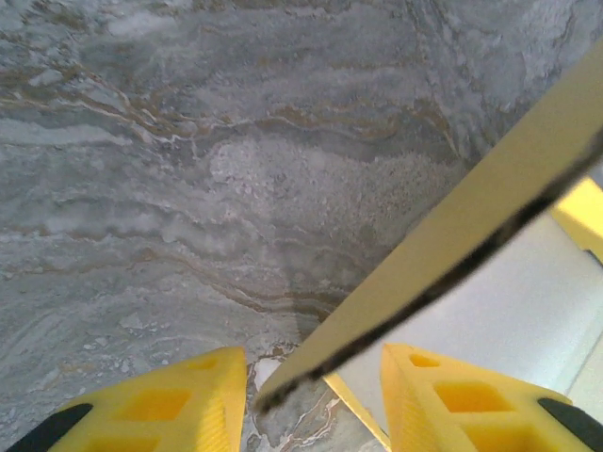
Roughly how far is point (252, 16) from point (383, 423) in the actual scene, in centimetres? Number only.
26.3
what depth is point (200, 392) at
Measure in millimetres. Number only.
68
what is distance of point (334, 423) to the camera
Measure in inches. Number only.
7.7
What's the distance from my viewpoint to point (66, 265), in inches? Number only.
7.2
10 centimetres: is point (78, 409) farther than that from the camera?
nope
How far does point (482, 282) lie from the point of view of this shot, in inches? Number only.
9.3
